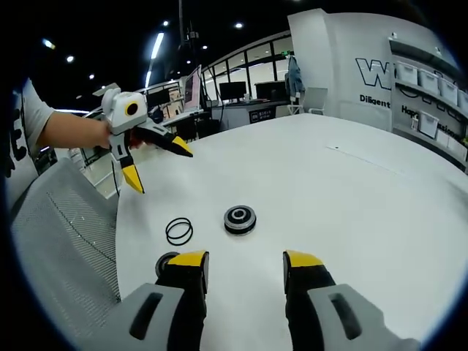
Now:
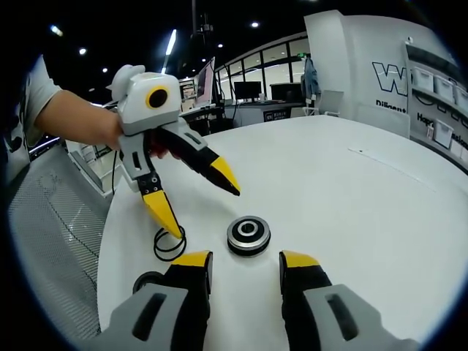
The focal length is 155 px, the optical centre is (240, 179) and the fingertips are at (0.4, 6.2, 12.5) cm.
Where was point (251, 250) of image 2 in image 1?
[242, 229]
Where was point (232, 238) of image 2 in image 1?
[227, 221]
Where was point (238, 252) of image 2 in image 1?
[232, 231]
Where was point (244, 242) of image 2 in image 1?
[236, 223]
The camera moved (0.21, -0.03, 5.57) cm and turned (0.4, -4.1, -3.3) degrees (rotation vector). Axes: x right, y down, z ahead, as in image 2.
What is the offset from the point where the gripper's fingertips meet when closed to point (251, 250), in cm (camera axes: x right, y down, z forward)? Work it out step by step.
Match in image 1: (242, 229)
Lens distortion: too large to triangulate
Estimated depth ≈ 12.8 cm
Right of the camera ≈ 1.0 cm
Down from the camera ≈ 6.4 cm
Offset = (right, down, depth) - fingertips = (1.0, 6.4, 12.8) - (0.4, 6.2, 12.5) = (0.6, 0.2, 0.3) cm
Would closing now pinch that exact spot? yes
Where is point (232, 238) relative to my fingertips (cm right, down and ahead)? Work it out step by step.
Match in image 1: (227, 221)
Lens distortion: small
Without the rotation = (227, 221) rotated by (-0.4, 4.1, 3.3) degrees = (236, 221)
Parallax in y = 221 - 238 = -17 px
Pixels from centre = 221 - 179 = 42 px
Depth = (focal length · move down - pixels from centre · move ahead) / parallax = (155 · (-0.03) - 42 · 5.57) / (-17) = (-4.65 - 233.94) / (-17) = -238.59 / (-17) = 14.0 cm
Right of the camera ≈ -0.8 cm
Down from the camera ≈ 5.7 cm
Offset = (right, down, depth) - fingertips = (-0.8, 5.7, 14.0) - (0.4, 6.2, 12.5) = (-1.2, -0.5, 1.5) cm
Would closing now pinch that exact spot? no
